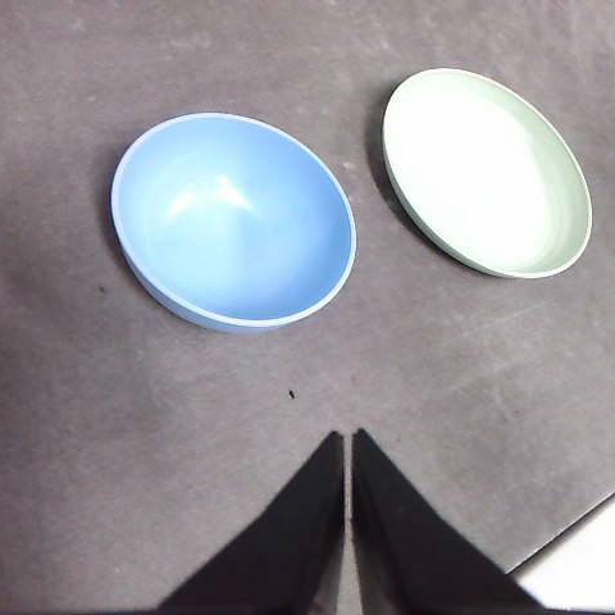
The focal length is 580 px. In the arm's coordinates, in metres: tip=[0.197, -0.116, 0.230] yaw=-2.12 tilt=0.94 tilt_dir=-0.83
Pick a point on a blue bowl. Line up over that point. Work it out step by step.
Blue bowl: pixel (235, 221)
Where the gripper would land: (202, 567)
Error right in the image ≈ -0.008 m (measured parallel to the ground, though from here the point appears right of the landing spot)
Error up in the image ≈ 0.203 m
Image right, in the arm's axes = (cos(yaw), sin(yaw)) = (cos(-2.12), sin(-2.12)) = (-0.522, -0.853)
Image up, in the arm's axes = (-sin(yaw), cos(yaw)) = (0.853, -0.522)
Move = error right × image right + error up × image up = -0.008 × (-0.522, -0.853) + 0.203 × (0.853, -0.522) = (0.177, -0.099) m
New position = tip + move = (0.197, -0.116) + (0.177, -0.099) = (0.374, -0.215) m
Length of the move = √(0.177² + (-0.099)²) = 0.203 m
Lined up before the move (within 0.02 m)? 0.203 ≥ 0.02, so no
